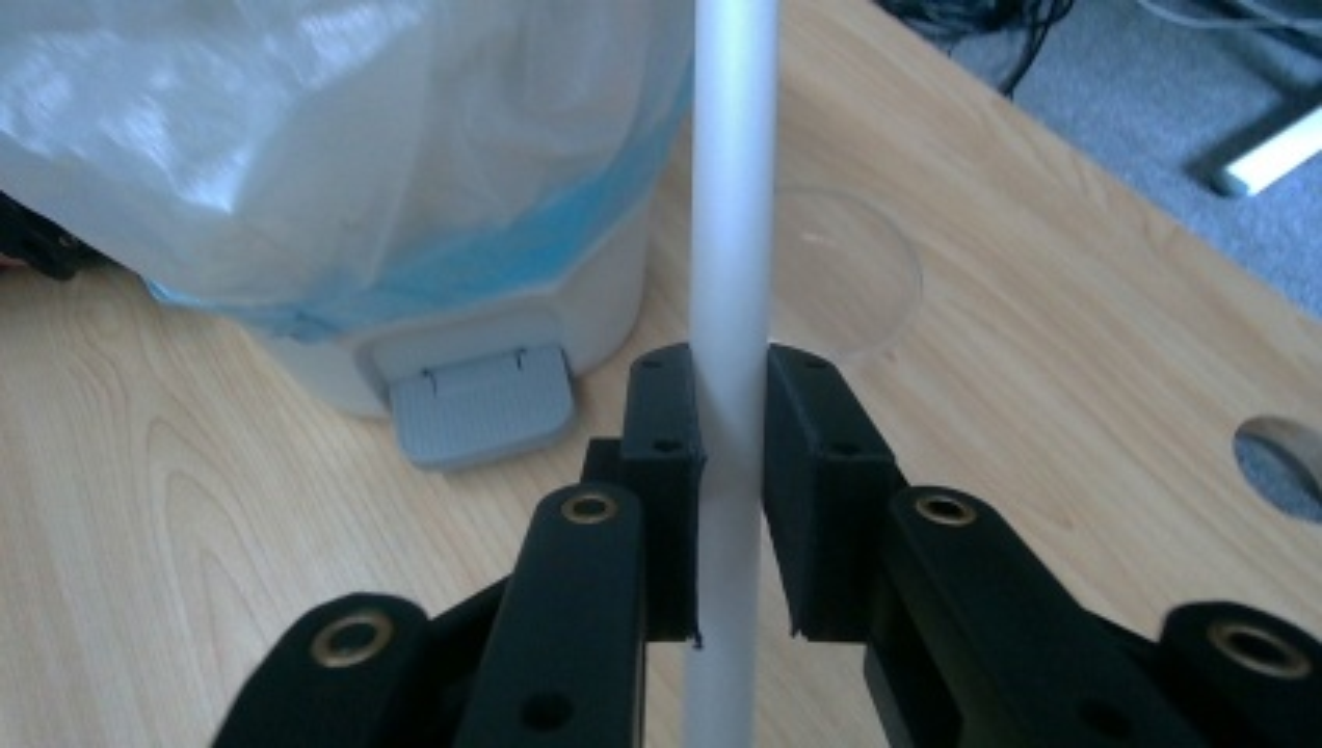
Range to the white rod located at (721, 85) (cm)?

9 cm

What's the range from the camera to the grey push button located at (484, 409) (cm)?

26 cm

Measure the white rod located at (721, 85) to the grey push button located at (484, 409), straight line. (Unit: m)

0.19 m

